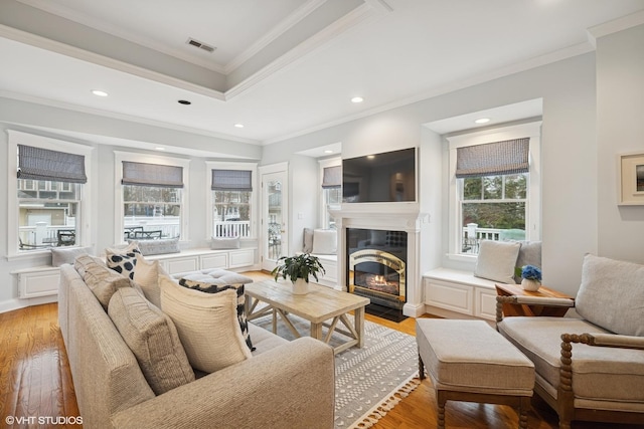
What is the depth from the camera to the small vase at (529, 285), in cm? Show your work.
Edge pixels: (521, 283), (540, 286)
Real span across the line of sight ≈ 17.1 cm
Span in pixels = √((540 − 521)² + (286 − 283)²) = 19 px
Focal length ≈ 290 px
Depth = focal length × real span ÷ span in pixels = 290 × 17.1 ÷ 19 = 261.0 cm
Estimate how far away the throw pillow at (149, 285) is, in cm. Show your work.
Edge pixels: (157, 260), (155, 306)
Real span across the line of sight ≈ 33.5 cm
Span in pixels = √((157 − 155)² + (306 − 260)²) = 46 px
Depth = focal length × real span ÷ span in pixels = 290 × 33.5 ÷ 46 = 211.2 cm
